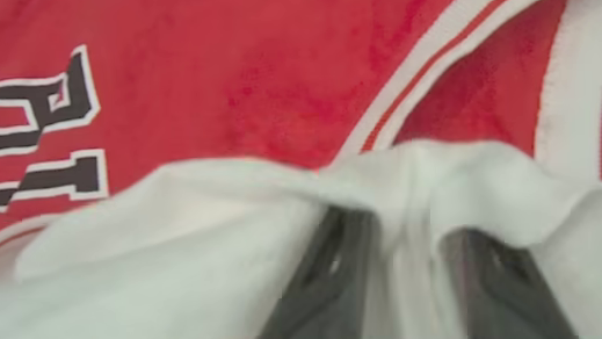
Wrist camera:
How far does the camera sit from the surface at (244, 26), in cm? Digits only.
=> 16
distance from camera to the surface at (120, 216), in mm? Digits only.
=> 124
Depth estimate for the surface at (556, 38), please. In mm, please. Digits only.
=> 131
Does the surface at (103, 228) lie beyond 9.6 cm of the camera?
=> yep
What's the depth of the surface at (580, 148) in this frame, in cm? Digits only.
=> 12
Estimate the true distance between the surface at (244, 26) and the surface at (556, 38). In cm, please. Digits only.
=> 8
